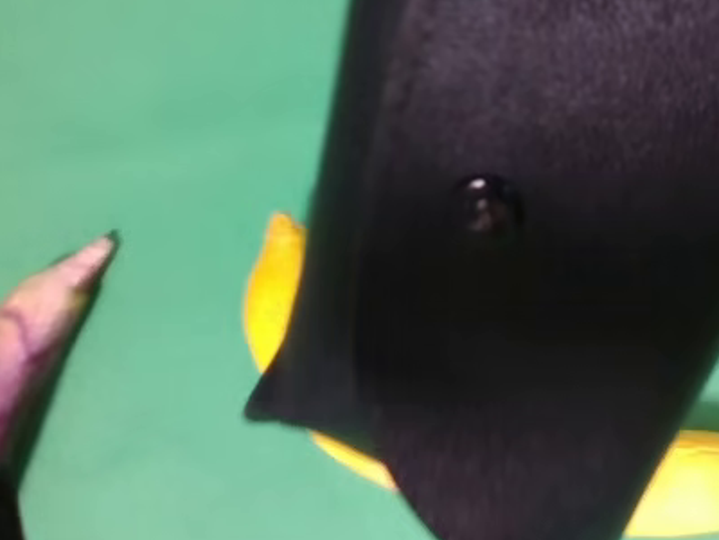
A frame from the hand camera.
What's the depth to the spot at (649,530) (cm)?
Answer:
28.8 cm
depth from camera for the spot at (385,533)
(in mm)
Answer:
335 mm
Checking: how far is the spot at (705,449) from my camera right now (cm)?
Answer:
28.1 cm
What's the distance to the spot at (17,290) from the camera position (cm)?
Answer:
34.5 cm
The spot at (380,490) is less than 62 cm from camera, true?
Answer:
Yes
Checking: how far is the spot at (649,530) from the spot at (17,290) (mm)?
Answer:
200 mm
